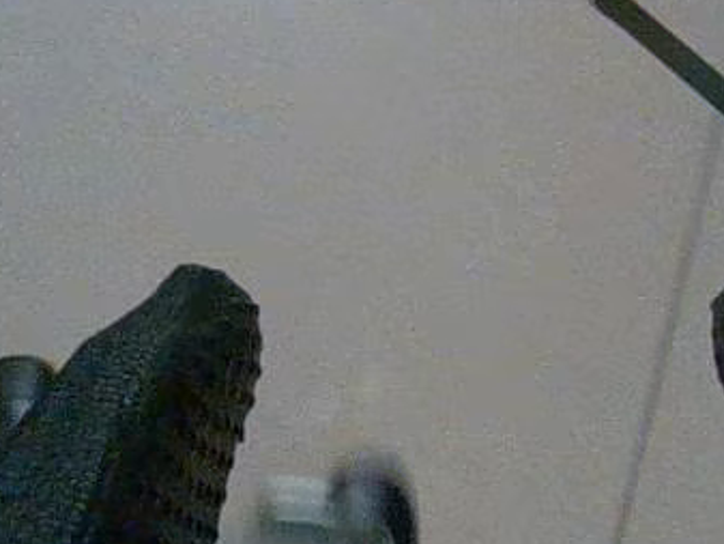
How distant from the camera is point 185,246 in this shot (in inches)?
26.68

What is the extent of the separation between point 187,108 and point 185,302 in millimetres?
616

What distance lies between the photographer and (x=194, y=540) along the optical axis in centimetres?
8.0

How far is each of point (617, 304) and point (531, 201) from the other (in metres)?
0.103

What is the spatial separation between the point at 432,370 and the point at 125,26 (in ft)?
1.175

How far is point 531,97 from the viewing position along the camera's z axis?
666mm

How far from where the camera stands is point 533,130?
0.665 meters

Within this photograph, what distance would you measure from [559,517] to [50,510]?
637 millimetres

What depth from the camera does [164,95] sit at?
2.246ft

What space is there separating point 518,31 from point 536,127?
7.8 cm

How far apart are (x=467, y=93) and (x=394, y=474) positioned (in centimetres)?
29.6

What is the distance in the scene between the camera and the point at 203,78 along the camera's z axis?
0.684 m

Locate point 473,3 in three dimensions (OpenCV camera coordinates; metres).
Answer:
(0.088, -0.212, 0.672)

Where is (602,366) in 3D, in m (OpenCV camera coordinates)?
(0.184, 0.072, 0.657)

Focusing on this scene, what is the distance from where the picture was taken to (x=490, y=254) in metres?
0.664

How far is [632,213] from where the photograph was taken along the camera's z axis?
25.94 inches

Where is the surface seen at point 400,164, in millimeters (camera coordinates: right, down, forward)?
(31, -83, 672)

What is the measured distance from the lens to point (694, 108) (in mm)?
657
